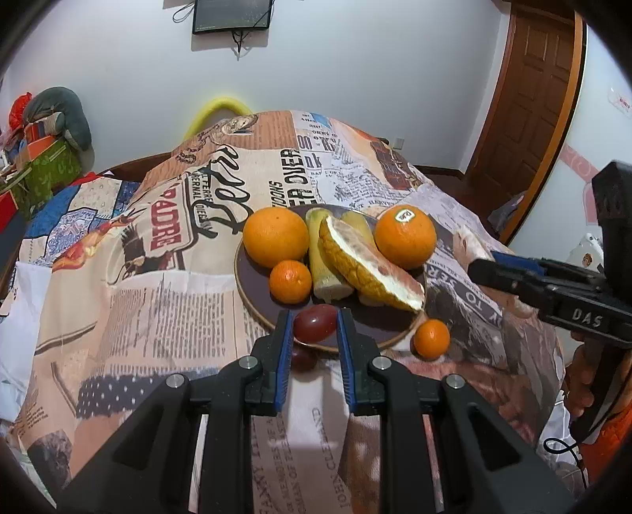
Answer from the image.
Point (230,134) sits 48.0 cm from the camera.
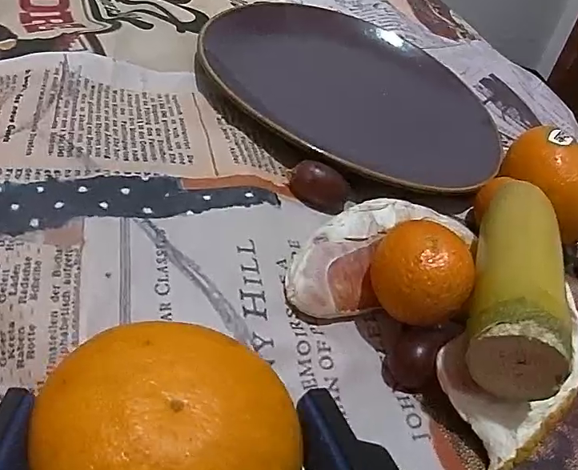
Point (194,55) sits 28.4 cm from the camera.
